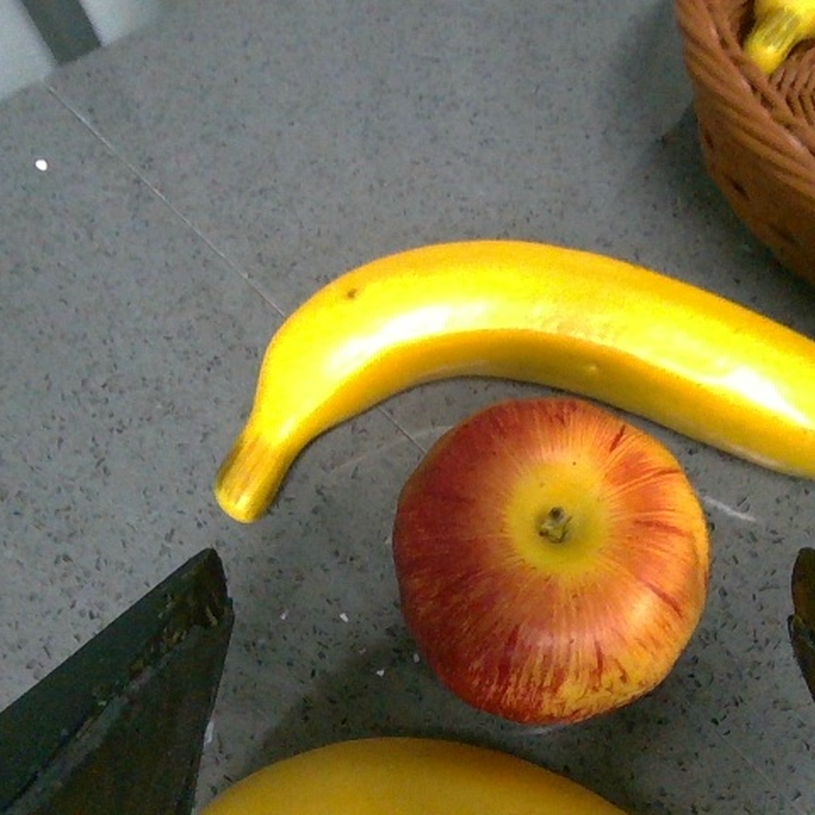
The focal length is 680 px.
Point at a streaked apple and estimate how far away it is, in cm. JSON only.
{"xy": [554, 544], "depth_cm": 13.4}
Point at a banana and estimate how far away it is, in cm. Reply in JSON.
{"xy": [588, 323], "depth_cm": 18.6}
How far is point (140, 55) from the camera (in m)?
0.311
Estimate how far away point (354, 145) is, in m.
0.275
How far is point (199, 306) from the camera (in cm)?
23.9
